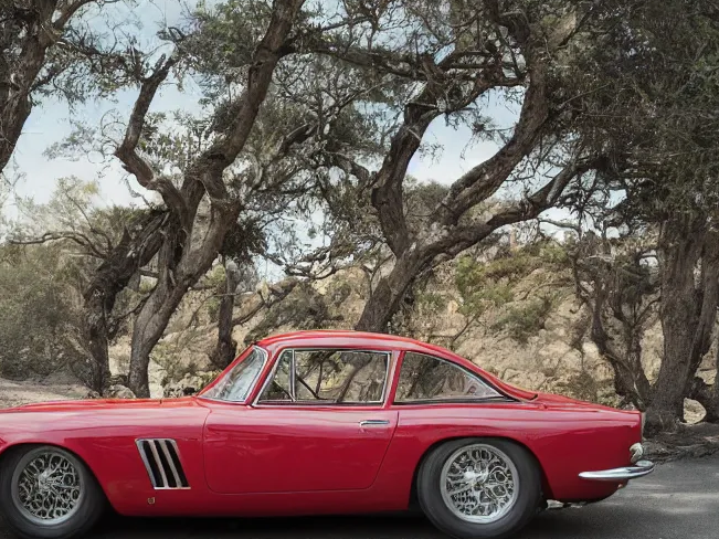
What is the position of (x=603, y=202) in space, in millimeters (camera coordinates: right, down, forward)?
(4153, -1138, 17028)

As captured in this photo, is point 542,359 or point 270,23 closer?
point 270,23

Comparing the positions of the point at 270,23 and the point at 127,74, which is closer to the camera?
the point at 270,23

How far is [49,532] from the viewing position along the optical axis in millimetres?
6616

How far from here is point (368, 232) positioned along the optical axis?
2005 cm

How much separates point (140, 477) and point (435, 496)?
193 centimetres

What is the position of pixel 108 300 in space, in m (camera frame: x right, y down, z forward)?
(-5.04, 0.63, 20.64)

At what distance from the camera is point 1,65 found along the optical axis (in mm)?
15294

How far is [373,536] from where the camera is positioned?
274 inches

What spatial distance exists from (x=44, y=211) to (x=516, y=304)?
43.0 feet

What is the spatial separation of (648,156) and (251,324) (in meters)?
20.8

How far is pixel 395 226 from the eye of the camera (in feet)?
53.0

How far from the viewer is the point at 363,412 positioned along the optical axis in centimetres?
680

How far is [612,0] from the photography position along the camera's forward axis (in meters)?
12.4

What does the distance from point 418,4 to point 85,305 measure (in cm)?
1153

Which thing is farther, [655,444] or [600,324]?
[600,324]

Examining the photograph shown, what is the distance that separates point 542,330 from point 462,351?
2409 mm

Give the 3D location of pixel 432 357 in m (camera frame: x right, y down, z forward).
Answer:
(0.52, 0.63, 7.24)

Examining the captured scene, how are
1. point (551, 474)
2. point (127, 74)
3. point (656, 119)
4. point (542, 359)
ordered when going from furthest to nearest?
point (542, 359) → point (127, 74) → point (656, 119) → point (551, 474)

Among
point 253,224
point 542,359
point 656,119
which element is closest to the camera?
point 656,119

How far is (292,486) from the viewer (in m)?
6.64

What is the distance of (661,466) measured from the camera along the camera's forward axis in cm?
1218

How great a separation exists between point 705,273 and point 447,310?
1220cm
